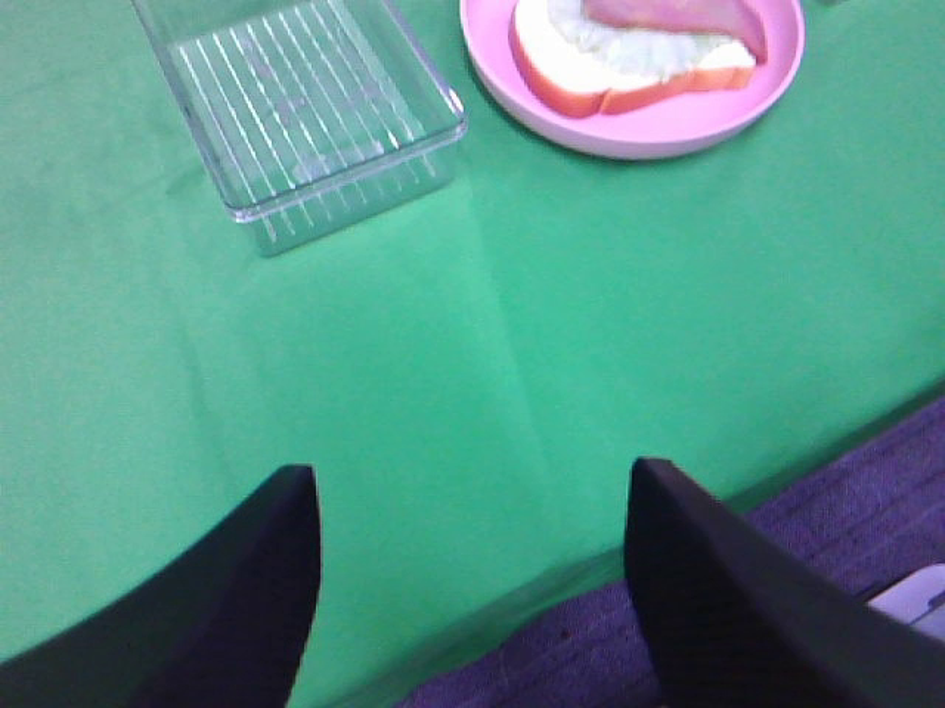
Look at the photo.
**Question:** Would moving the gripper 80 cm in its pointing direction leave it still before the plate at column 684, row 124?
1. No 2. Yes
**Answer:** 1

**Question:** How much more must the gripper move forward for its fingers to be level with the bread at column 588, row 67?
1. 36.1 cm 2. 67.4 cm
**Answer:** 1

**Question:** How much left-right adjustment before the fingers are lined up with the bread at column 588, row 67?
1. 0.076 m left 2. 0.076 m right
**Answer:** 2

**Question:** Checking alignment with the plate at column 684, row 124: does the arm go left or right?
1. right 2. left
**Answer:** 1

